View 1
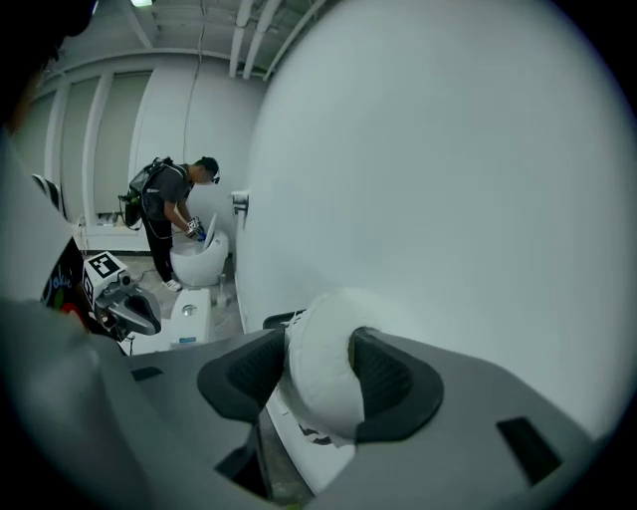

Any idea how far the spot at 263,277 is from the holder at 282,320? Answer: around 41.5 centimetres
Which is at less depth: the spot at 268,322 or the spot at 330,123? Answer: the spot at 268,322
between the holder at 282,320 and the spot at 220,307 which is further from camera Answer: the spot at 220,307
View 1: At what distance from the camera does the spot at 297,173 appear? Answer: around 35.2 centimetres
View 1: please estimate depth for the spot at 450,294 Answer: around 10.2 centimetres
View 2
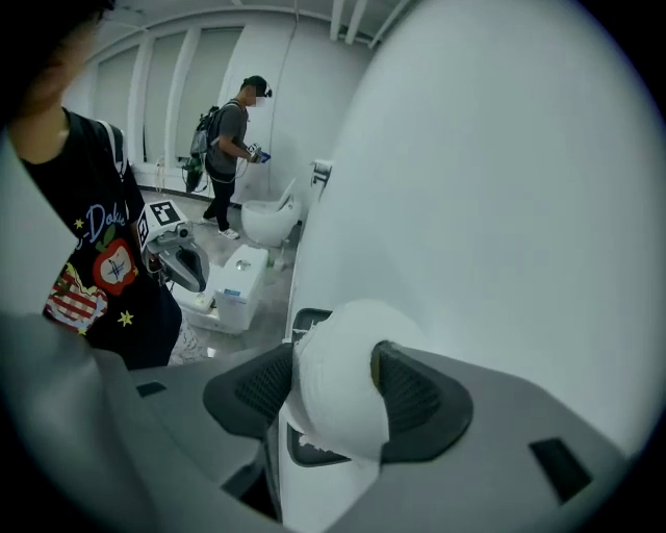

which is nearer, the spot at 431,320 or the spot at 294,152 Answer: the spot at 431,320
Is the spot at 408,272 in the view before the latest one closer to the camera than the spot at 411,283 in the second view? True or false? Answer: true
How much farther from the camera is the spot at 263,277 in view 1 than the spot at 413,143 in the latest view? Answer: 38.4 centimetres
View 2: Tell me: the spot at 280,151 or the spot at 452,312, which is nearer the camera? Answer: the spot at 452,312
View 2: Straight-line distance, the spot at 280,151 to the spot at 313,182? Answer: around 110.8 centimetres
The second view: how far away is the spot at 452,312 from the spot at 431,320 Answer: around 2.2 centimetres
